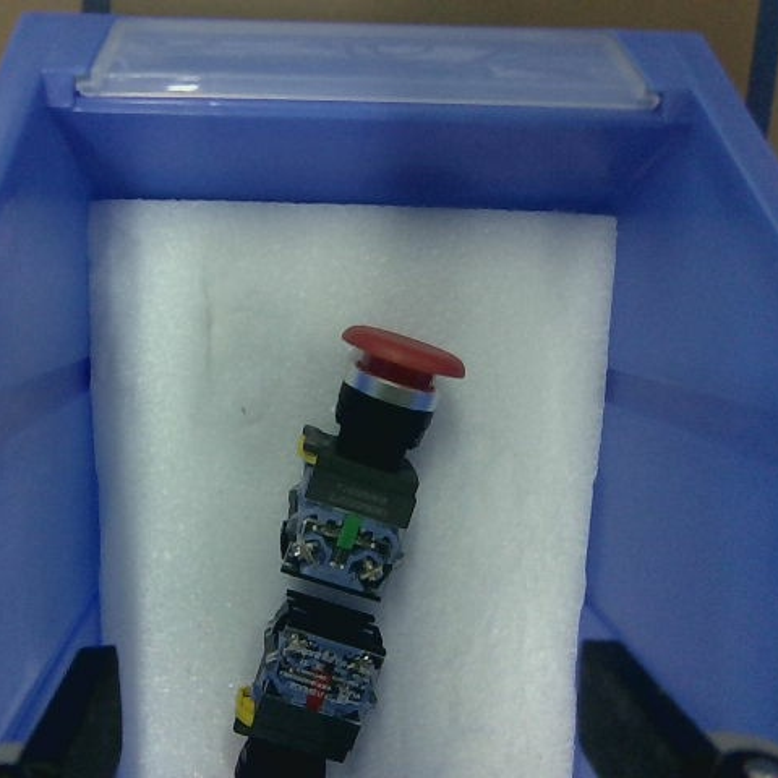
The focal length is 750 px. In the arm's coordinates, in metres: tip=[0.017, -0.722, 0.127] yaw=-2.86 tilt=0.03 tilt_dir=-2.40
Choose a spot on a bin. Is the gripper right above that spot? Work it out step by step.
Bin: at (634, 130)
Where the gripper would land: (320, 556)
Offset right in the image ≈ 0.086 m
Offset up in the image ≈ 0.122 m
Image right, in the arm's axes = (cos(yaw), sin(yaw)) = (cos(-2.86), sin(-2.86)) = (-0.961, -0.278)
Image up, in the arm's axes = (-sin(yaw), cos(yaw)) = (0.278, -0.961)
Move = offset right × image right + offset up × image up = 0.086 × (-0.961, -0.278) + 0.122 × (0.278, -0.961) = (-0.049, -0.141) m
Target = tip + move = (0.017, -0.722) + (-0.049, -0.141) = (-0.032, -0.863) m
Distance to move = √((-0.049)² + (-0.141)²) = 0.149 m
Lined up (within 0.02 m)? 0.149 ≥ 0.02, so no
